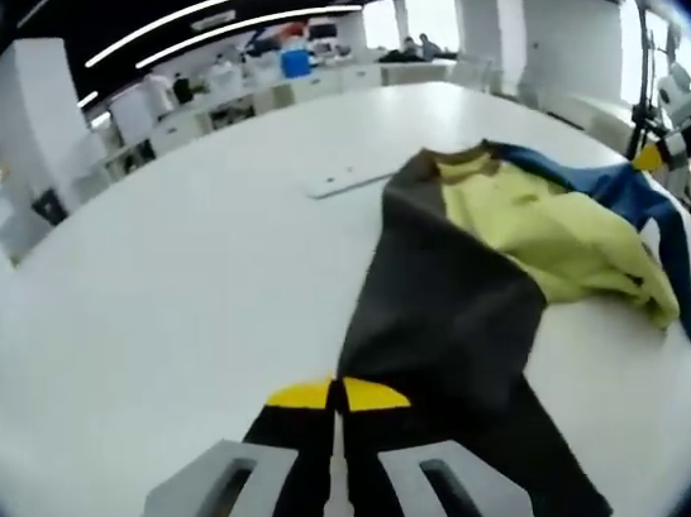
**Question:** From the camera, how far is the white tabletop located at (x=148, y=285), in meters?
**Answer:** 0.228 meters.

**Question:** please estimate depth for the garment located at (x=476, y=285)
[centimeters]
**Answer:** 15.9 centimeters.

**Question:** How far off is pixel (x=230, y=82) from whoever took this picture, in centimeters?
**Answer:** 155.4 centimeters.

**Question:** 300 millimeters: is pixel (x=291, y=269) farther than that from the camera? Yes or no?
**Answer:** No.

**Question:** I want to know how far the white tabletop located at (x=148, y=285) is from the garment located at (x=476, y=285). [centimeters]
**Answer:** 30.0 centimeters.

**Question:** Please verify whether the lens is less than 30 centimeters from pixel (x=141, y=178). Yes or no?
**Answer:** No.

